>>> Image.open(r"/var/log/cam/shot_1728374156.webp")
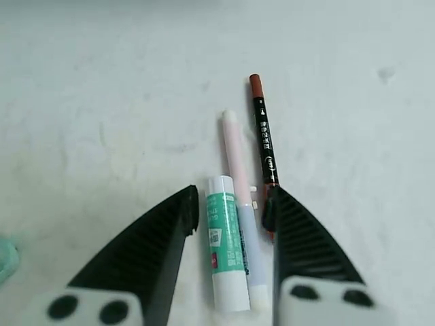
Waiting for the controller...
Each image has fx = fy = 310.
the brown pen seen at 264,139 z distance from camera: 273 mm.
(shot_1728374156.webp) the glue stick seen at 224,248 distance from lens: 213 mm.
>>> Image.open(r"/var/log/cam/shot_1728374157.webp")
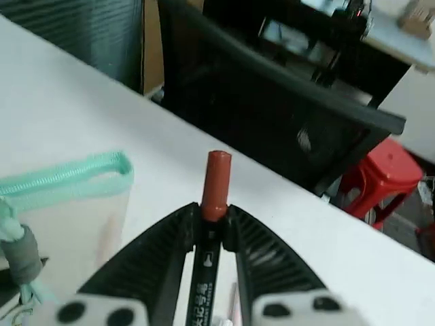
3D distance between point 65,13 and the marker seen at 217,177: 1015 mm.
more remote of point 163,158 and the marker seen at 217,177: Point 163,158.
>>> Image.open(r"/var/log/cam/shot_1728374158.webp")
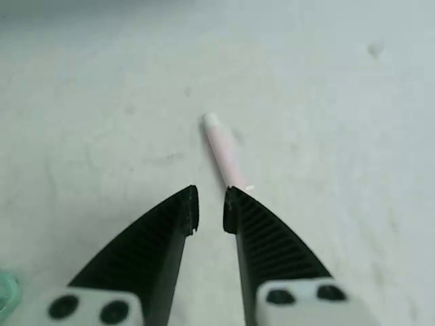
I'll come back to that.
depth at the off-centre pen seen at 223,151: 285 mm.
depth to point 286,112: 314 mm.
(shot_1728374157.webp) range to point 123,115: 585 mm.
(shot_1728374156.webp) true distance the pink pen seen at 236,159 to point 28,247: 166 mm.
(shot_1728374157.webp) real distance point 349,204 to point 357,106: 1035 mm.
